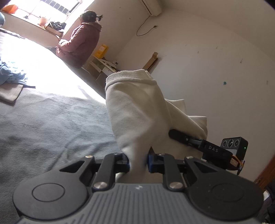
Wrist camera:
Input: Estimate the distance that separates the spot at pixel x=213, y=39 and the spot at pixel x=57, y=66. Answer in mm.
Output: Approximately 2321 mm.
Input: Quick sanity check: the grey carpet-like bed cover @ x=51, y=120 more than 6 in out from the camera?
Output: Yes.
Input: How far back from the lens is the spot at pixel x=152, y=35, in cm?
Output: Approximately 220.9 cm.
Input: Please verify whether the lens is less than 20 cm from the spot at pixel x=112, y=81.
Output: Yes.
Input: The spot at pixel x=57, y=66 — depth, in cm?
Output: Approximately 81.7 cm.
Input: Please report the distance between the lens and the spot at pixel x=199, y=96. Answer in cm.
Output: Approximately 171.8 cm.
